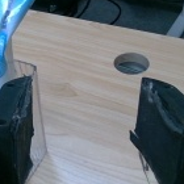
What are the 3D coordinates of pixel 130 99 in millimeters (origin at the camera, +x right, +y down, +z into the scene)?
(48, 9, 367)

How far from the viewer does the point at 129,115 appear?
1.144ft

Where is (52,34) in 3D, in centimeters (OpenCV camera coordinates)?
(-6.8, -9.6, 47.7)

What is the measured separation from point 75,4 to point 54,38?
1.367 m

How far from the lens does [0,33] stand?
195 millimetres

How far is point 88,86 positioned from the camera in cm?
38.6

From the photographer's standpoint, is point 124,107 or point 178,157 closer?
point 178,157

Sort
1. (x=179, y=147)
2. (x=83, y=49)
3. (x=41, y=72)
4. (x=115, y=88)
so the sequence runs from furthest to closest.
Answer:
(x=83, y=49) > (x=41, y=72) > (x=115, y=88) > (x=179, y=147)

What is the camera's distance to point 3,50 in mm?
196

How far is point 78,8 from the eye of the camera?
1.778 m

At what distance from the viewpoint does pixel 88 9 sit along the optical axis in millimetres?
1765

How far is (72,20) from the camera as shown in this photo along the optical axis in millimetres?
508

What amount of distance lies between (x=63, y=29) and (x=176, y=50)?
0.186m

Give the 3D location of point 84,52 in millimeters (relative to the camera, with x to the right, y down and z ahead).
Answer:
(-12, -62, 440)

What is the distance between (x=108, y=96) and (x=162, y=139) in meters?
0.286

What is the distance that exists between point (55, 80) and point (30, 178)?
0.148m

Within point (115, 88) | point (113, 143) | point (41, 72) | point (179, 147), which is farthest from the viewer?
point (41, 72)

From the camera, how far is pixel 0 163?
72 millimetres

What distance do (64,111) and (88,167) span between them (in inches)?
3.33

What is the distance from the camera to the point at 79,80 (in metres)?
0.394

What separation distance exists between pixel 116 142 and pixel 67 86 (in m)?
0.110

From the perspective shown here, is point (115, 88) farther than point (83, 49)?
No

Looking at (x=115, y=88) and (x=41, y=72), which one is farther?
(x=41, y=72)
